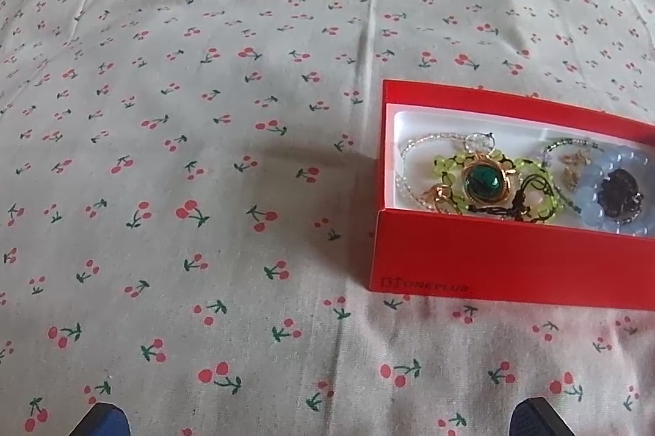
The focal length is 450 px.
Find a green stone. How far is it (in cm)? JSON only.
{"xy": [483, 180], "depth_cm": 19.0}
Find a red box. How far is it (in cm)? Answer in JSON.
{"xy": [425, 251], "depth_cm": 18.6}
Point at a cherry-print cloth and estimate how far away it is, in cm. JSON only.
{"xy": [116, 191], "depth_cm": 23.8}
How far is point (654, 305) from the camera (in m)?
0.197
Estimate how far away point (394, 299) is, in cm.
21.2
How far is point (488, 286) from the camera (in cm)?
20.0
